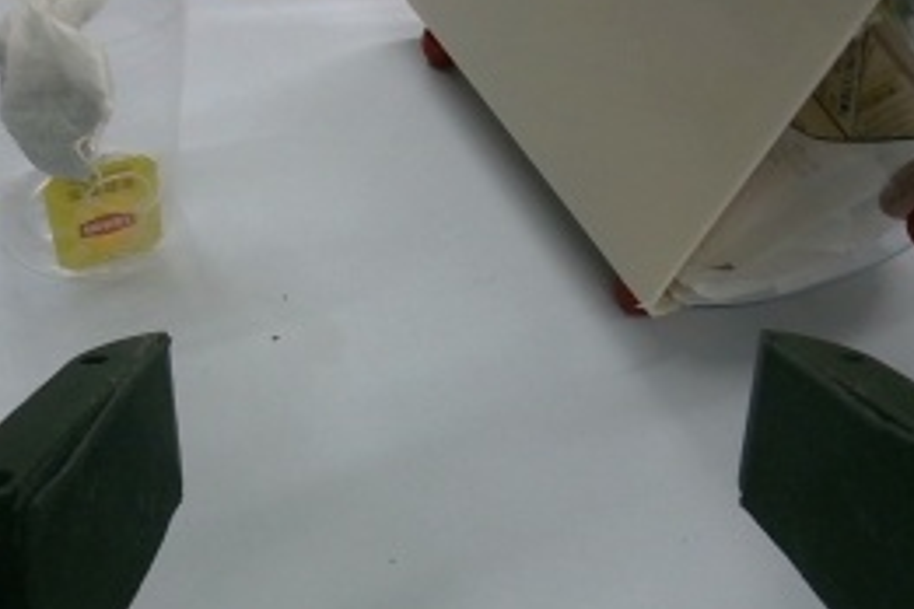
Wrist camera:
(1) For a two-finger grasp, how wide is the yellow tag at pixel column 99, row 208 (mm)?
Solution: I'd estimate 26 mm.
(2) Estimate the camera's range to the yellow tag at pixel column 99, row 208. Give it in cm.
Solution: The yellow tag at pixel column 99, row 208 sits about 19 cm away.
